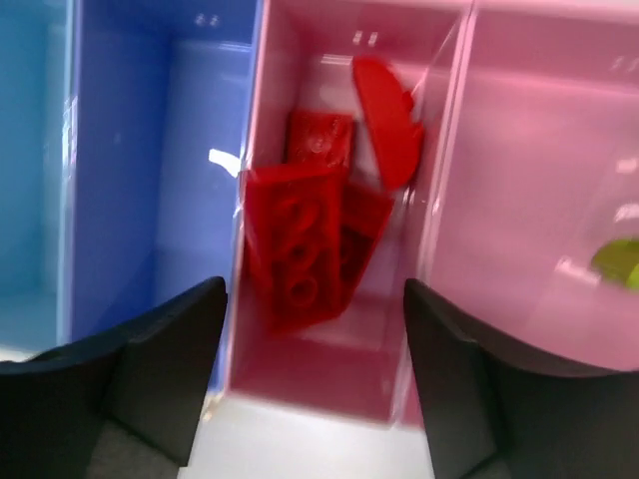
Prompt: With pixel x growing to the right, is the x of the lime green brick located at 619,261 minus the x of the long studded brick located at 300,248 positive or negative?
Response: Positive.

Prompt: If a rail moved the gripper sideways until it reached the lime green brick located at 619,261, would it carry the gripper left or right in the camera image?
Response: Right.

